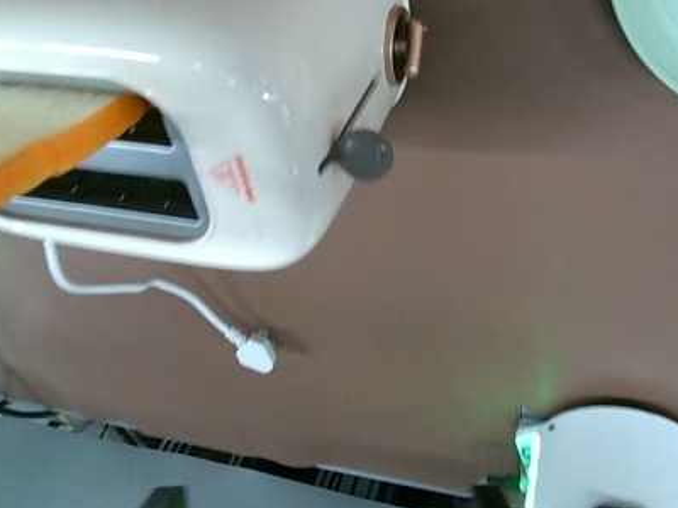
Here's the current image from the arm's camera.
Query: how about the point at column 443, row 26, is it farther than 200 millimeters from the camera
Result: Yes.
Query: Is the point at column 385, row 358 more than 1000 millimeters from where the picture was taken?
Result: No.
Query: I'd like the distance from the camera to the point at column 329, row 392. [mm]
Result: Maybe 691 millimeters.
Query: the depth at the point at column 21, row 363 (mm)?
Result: Estimated at 901 millimeters.
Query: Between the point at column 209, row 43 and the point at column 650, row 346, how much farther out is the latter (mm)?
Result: I'd say 248 millimeters.
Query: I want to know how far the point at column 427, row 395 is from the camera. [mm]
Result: It's about 635 millimeters away.
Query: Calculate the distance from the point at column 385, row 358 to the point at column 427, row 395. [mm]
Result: roughly 63 millimeters
